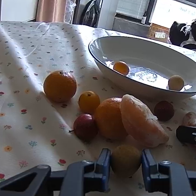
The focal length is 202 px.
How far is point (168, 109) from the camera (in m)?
0.25
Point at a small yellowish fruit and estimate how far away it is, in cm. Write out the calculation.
Location: (125, 160)
Edge pixels: (125, 144), (125, 177)
Size in the image = 177 - 144 = 33 px
Actual size: about 2.3 cm
Distance = focal length * actual size / size in the image = 202 * 2.3 / 33 = 14.1 cm
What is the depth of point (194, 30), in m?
1.21
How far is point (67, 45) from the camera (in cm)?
38.3
